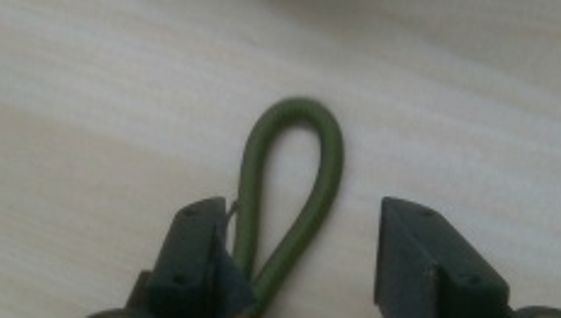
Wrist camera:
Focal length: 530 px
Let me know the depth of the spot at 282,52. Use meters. It's about 0.175 meters away.
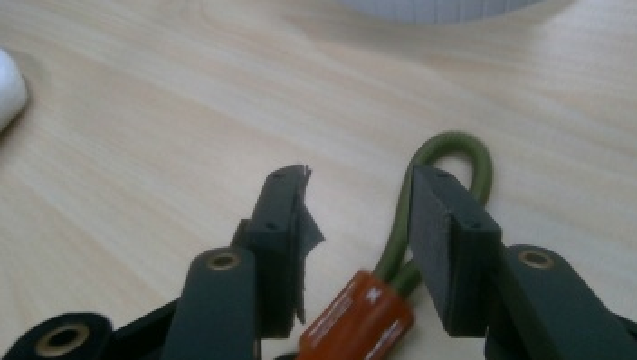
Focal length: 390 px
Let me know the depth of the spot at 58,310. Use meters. It's about 0.163 meters away.
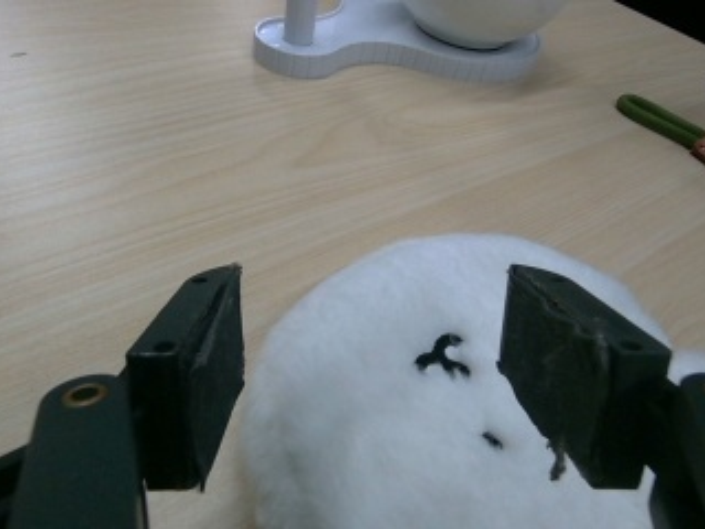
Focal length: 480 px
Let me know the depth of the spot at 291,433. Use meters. It's about 0.152 meters away.
